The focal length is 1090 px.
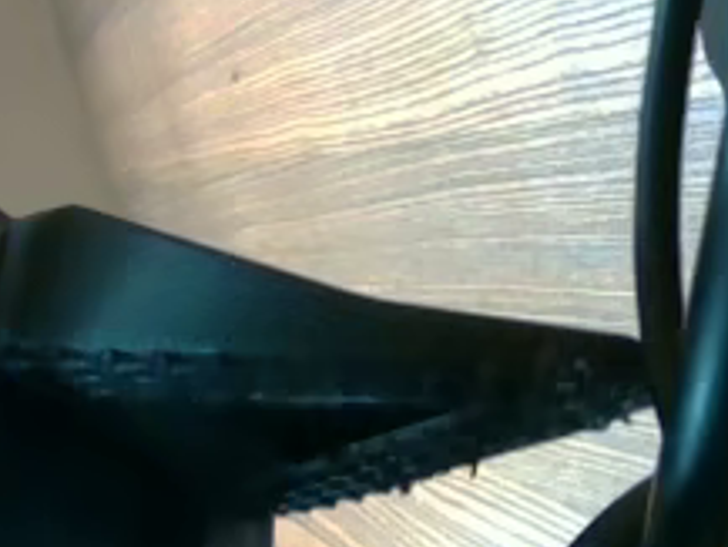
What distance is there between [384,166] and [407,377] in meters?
0.267

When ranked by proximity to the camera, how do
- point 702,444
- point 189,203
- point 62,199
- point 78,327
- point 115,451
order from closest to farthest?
point 702,444
point 78,327
point 115,451
point 189,203
point 62,199

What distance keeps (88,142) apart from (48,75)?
0.056 meters

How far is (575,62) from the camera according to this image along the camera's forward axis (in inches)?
10.27

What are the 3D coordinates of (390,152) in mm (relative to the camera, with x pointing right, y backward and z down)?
(11, -376, -41)

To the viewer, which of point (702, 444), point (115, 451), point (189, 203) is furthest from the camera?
point (189, 203)

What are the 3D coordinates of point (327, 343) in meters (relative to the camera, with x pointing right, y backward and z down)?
(-0.004, -0.126, 0.008)

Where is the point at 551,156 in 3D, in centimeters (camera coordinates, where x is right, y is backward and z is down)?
(5.0, -28.3, -3.1)

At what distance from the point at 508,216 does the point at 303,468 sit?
0.168m

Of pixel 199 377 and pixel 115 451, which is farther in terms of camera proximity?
pixel 115 451

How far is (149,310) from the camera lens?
0.432ft

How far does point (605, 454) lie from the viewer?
299 millimetres

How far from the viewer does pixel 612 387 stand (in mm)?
124

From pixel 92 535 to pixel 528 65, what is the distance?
6.95 inches

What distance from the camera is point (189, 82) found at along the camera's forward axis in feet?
1.935

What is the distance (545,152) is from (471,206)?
0.170 ft

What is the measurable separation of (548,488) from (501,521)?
4.7cm

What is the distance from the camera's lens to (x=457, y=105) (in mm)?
322

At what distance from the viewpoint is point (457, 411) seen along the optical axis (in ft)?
0.439

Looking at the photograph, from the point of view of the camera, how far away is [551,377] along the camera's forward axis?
0.401ft

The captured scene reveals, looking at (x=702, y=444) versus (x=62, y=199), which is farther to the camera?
(x=62, y=199)

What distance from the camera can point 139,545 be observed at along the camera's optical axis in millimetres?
159
